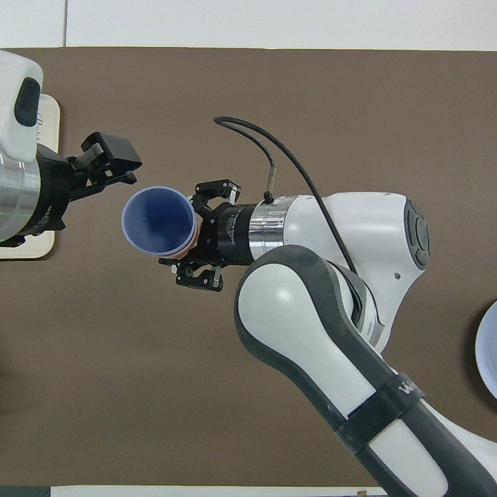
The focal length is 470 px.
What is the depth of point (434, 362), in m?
0.84
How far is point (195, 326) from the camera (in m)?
0.84
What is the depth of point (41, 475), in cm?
80.7
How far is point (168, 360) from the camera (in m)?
0.84
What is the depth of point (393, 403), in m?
0.33
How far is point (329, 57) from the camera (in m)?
0.90
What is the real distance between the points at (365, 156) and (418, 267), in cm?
48.5
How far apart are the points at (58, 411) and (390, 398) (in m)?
0.68
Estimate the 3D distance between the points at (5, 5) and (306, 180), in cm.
67.7
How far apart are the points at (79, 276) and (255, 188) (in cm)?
35.5
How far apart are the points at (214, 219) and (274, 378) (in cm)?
37.0
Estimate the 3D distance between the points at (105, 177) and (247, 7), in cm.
64.0
